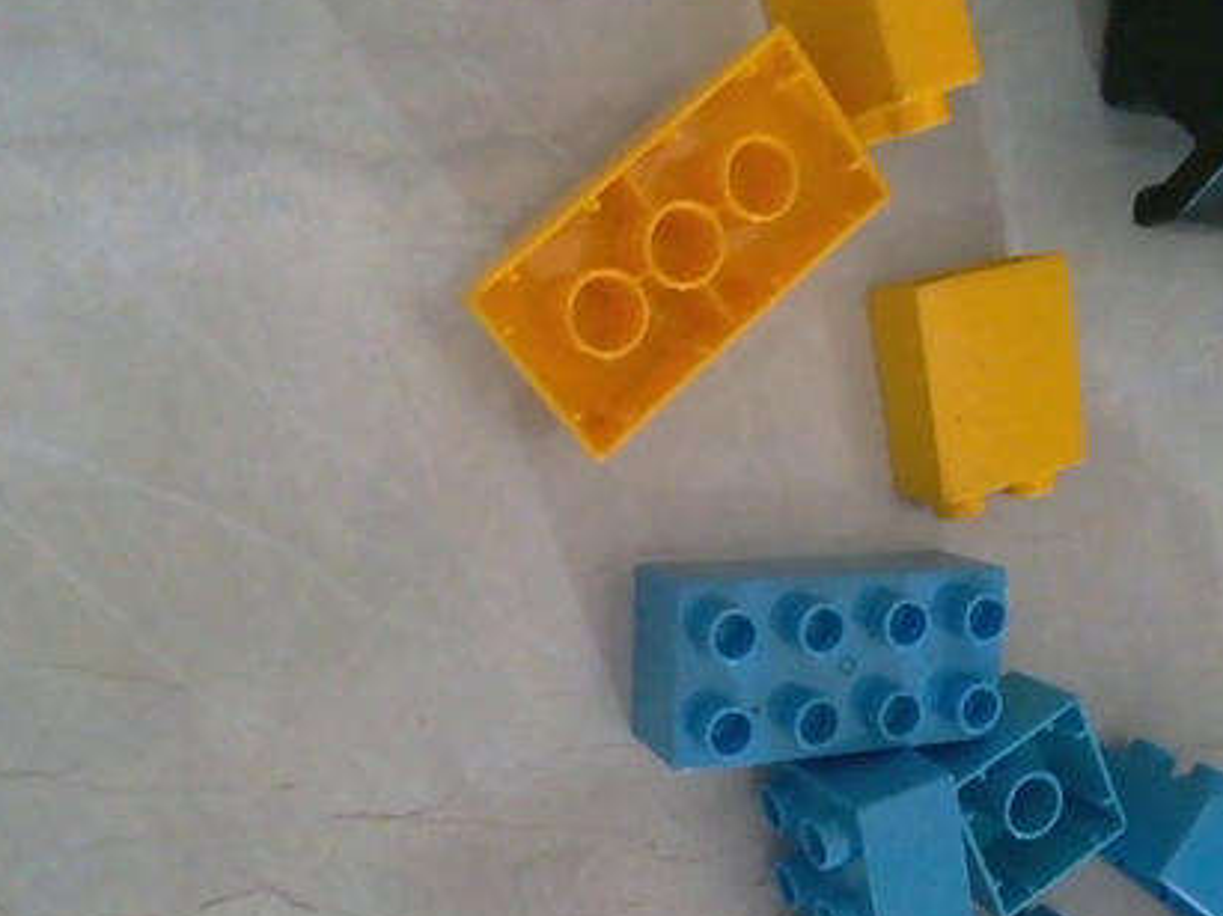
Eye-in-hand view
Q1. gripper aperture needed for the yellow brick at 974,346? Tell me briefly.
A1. To fit around the yellow brick at 974,346, the fingers should spread 3.5 centimeters.

